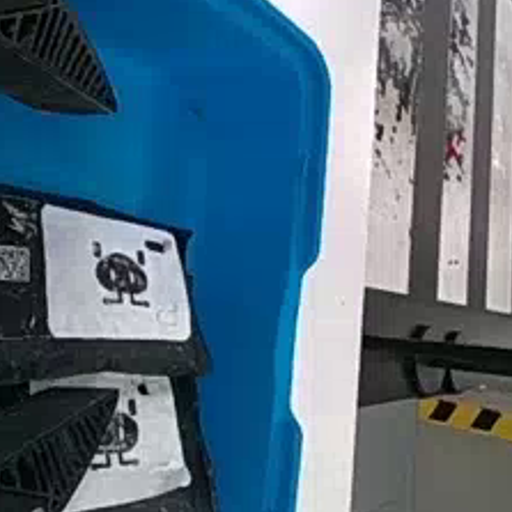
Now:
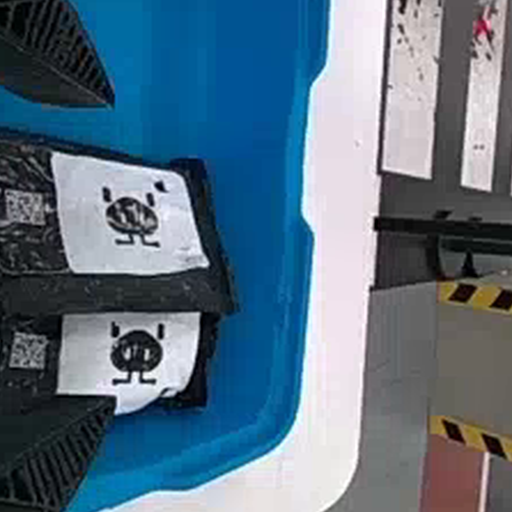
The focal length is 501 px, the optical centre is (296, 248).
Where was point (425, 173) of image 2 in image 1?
[403, 288]
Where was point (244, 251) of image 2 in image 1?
[232, 447]
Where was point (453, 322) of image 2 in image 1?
[434, 443]
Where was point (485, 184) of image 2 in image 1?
[460, 299]
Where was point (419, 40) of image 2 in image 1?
[395, 163]
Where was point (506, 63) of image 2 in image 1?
[475, 184]
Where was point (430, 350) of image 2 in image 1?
[411, 472]
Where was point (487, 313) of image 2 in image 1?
[468, 434]
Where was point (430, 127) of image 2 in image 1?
[406, 244]
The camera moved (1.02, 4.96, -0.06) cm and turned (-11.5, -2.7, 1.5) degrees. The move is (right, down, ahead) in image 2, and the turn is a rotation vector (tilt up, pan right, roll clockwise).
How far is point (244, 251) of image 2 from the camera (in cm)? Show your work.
In image 1: (232, 447)
Lens distortion: small
With the camera's turn undone = (232, 447) rotated by (11.5, 2.7, -1.5) degrees = (262, 338)
Parallax in y = 338 - 251 = 87 px
Pixels from centre = 338 - 248 = 90 px
Depth = (focal length × move down - pixels from centre × move ahead) / parallax = (501 × 4.96 - 90 × (-0.06)) / 87 = (2484.96 - (-5.4)) / 87 = 2490.36 / 87 = 28.6 cm
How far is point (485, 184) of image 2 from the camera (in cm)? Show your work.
In image 1: (460, 299)
Lens distortion: small
With the camera's turn undone = (460, 299) rotated by (11.5, 2.7, -1.5) degrees = (487, 193)
Parallax in y = 193 - 184 = 9 px, too small to triangulate
Depth ≈ 263.7 cm
